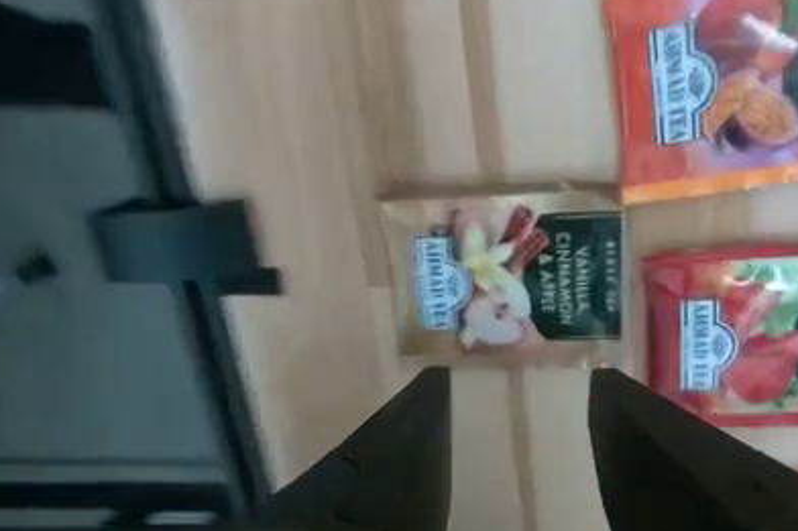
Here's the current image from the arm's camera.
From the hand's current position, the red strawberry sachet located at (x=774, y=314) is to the right.
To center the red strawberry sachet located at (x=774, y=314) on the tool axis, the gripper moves 9 cm to the right and 3 cm down.
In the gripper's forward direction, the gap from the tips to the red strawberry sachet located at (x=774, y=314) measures 9 cm.
